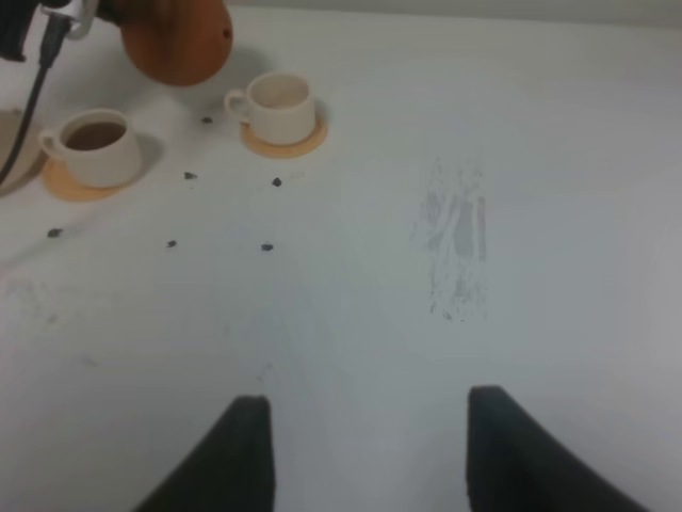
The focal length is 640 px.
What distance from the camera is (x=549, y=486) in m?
0.082

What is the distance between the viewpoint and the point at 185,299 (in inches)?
16.86

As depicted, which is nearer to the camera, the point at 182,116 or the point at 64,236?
the point at 64,236

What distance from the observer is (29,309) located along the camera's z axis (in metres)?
0.426

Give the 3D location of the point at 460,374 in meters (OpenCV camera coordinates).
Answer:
(0.073, 0.068, 0.383)

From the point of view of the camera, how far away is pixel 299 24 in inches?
26.93

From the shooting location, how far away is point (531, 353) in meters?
0.392

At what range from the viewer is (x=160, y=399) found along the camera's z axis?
0.377 meters

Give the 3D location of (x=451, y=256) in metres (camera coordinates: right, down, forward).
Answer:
(0.079, -0.003, 0.448)

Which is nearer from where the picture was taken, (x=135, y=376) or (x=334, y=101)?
(x=135, y=376)

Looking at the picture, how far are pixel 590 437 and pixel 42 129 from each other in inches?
19.16

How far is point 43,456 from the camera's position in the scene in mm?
355

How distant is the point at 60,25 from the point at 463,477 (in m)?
0.352

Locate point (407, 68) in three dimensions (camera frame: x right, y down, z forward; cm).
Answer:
(6.6, -18.4, 62.0)

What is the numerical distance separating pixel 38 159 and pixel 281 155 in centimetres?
19.5

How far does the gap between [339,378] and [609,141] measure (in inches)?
12.45

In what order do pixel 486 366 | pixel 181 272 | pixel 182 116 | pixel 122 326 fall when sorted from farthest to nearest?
1. pixel 182 116
2. pixel 181 272
3. pixel 122 326
4. pixel 486 366

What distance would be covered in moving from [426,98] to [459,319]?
0.252 meters

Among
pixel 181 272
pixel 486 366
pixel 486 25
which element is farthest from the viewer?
pixel 486 25

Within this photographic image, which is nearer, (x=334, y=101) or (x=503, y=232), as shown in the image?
(x=503, y=232)

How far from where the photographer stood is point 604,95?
0.579 metres

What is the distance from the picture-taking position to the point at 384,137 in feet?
1.793

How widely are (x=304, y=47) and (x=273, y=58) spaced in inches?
1.41
